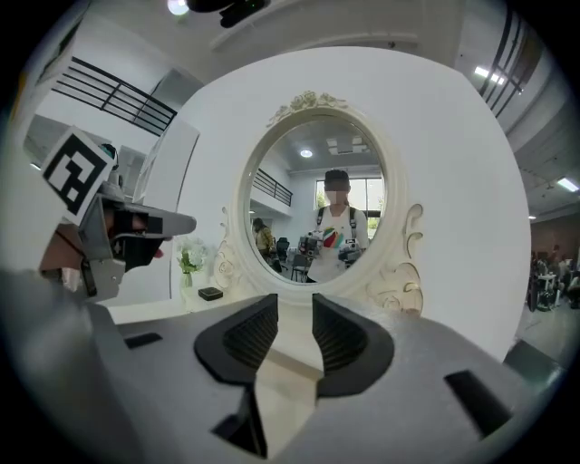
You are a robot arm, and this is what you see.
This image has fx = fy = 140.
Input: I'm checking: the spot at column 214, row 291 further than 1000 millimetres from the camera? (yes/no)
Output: No.
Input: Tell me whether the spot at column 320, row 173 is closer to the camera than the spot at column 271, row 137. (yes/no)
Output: Yes.
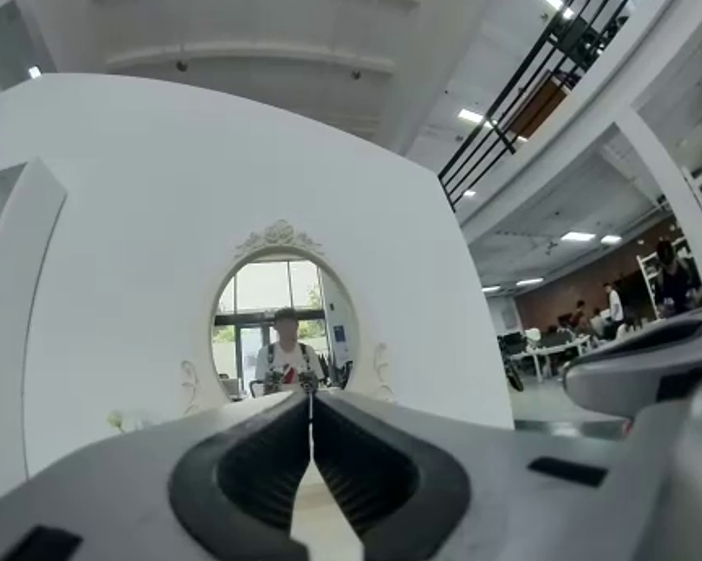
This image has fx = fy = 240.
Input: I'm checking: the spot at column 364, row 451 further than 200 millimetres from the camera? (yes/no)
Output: No.
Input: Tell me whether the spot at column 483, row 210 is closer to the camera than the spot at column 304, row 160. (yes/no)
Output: No.
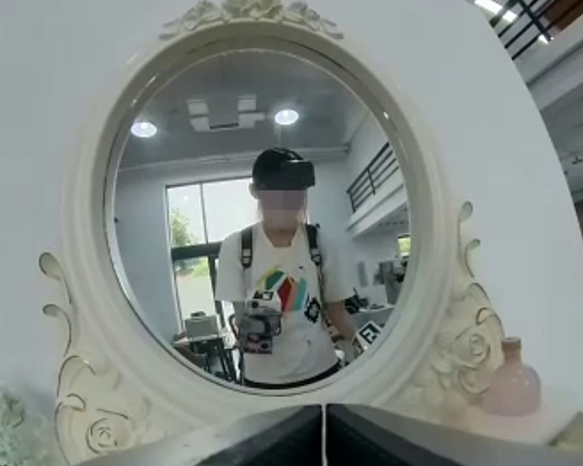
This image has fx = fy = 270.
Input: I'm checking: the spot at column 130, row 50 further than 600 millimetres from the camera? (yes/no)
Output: No.
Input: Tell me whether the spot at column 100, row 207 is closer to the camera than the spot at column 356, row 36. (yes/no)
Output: Yes.
